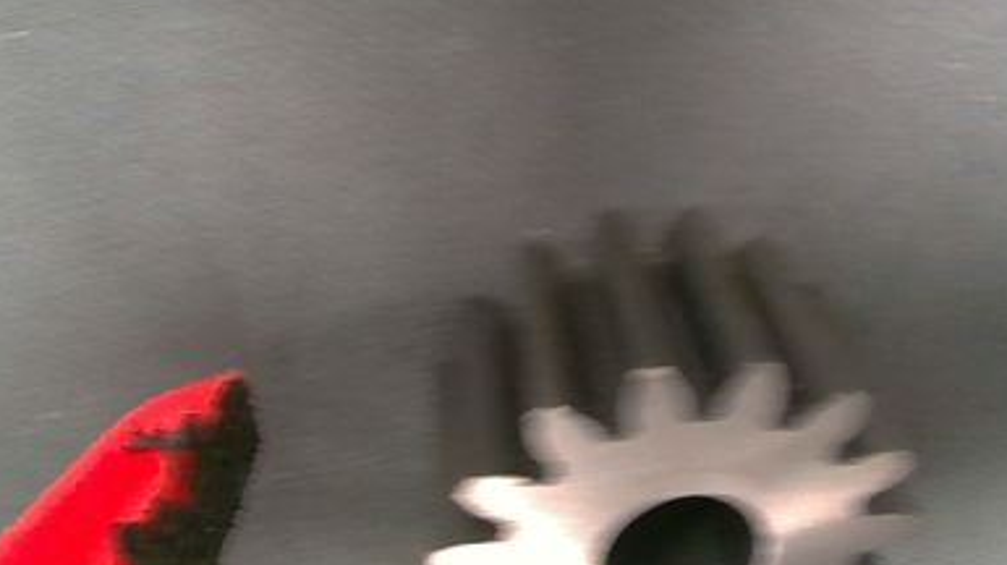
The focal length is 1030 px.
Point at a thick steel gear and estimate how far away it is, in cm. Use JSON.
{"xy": [663, 555], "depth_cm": 9.5}
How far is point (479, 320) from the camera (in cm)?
10.4
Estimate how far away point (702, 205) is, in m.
0.10
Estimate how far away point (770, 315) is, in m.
0.09
